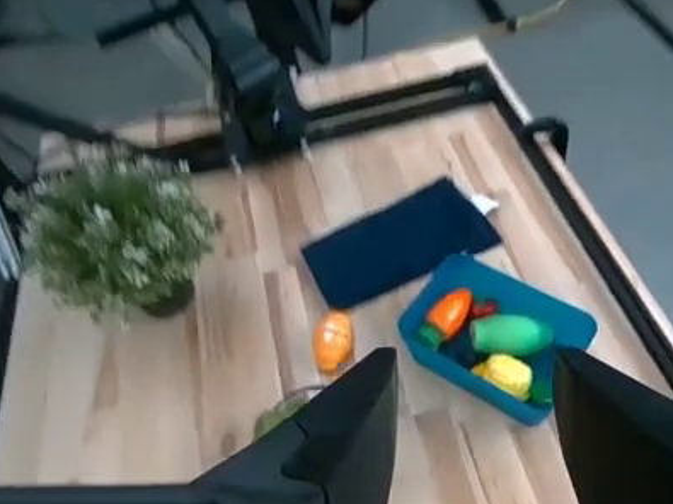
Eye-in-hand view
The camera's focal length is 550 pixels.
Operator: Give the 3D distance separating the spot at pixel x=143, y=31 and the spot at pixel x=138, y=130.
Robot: around 29.2 centimeters
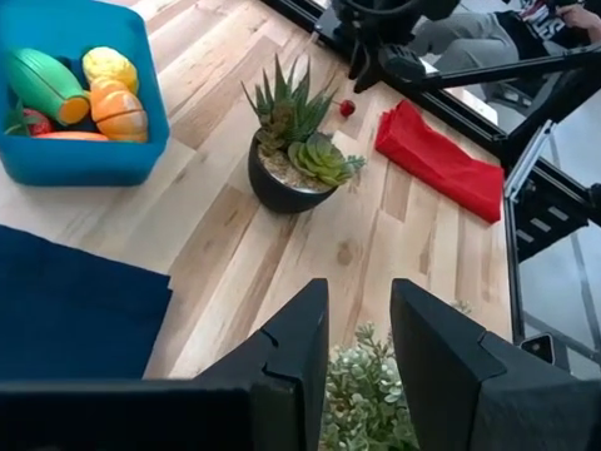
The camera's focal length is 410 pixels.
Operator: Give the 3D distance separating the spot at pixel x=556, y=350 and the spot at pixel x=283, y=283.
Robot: around 32.7 centimeters
